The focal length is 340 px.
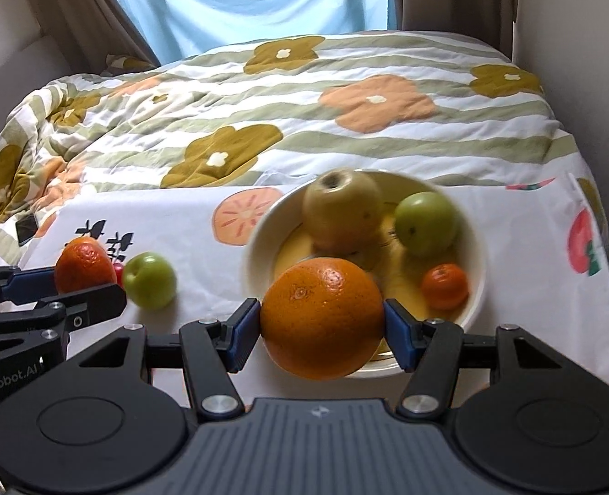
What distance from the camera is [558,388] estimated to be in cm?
5.2

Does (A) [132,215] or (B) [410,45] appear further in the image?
(B) [410,45]

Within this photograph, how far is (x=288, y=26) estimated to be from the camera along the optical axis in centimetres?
132.3

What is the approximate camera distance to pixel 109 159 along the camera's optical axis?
0.885 metres

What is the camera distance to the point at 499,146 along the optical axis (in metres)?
0.605

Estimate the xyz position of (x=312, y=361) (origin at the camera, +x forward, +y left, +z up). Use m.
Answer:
(0.118, -0.003, -0.041)

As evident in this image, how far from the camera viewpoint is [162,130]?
90.0 centimetres

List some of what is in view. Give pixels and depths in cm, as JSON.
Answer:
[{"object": "fruit-print white cloth", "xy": [520, 236], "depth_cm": 28.3}, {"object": "small mandarin", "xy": [445, 286], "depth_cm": 23.8}, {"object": "cream bowl", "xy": [264, 236], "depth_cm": 30.4}, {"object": "flowered quilt", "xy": [314, 99], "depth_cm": 82.4}, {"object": "green apple", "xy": [149, 280], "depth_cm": 27.9}, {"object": "yellow-brown pear", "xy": [343, 204], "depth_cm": 26.9}]

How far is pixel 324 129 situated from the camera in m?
0.734

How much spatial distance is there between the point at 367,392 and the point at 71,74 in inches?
77.03

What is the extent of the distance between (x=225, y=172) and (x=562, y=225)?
0.654 metres

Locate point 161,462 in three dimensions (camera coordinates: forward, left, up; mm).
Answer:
(42, 22, -34)

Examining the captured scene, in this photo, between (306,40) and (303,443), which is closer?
(303,443)

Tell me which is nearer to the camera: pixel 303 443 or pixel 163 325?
pixel 303 443

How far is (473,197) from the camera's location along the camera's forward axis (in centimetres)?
32.7

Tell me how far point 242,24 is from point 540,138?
1362 millimetres

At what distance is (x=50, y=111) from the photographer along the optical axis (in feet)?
3.093

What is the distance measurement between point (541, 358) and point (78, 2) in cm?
198.1
